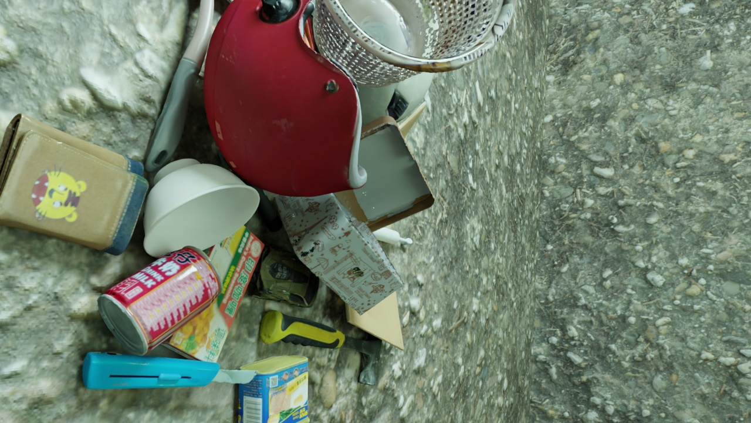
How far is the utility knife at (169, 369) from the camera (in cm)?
54.7
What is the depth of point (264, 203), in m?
0.65
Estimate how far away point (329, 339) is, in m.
0.81
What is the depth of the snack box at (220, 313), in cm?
60.0
